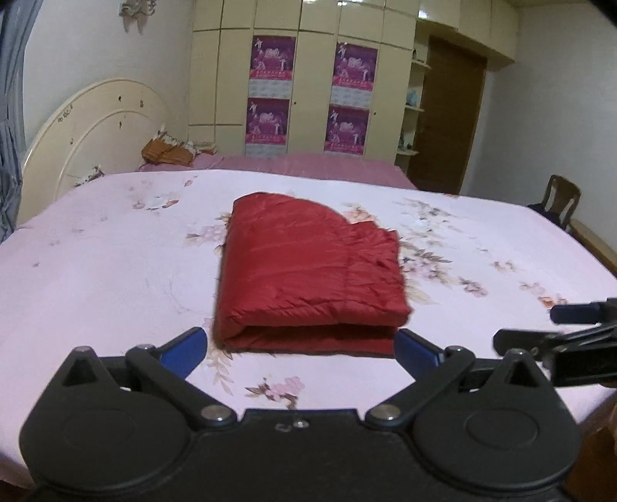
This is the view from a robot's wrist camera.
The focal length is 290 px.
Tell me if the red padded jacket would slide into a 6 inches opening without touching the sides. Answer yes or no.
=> No
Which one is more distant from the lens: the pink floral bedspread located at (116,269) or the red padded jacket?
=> The pink floral bedspread
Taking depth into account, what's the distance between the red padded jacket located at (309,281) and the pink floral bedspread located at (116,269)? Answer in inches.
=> Roughly 12.5 inches
